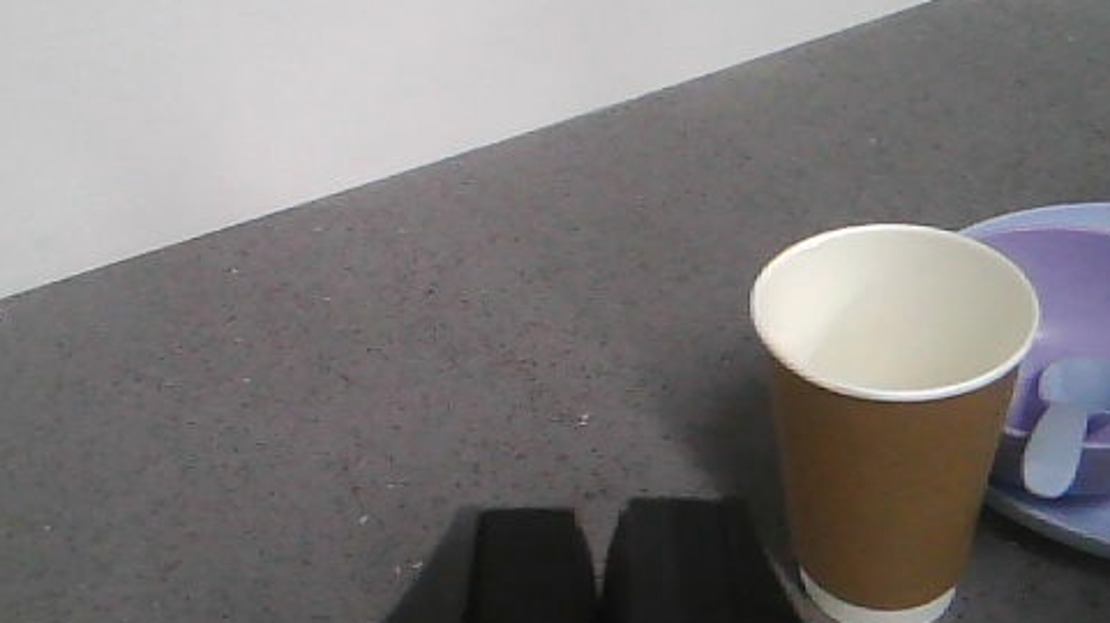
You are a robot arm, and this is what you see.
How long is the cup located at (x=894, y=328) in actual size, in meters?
0.141 m.
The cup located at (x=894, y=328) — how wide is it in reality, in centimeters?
7.3 cm.
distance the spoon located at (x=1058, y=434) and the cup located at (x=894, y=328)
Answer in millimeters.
64 mm.
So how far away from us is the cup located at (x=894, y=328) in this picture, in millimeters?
408 mm.
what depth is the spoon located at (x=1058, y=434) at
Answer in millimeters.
390 mm.
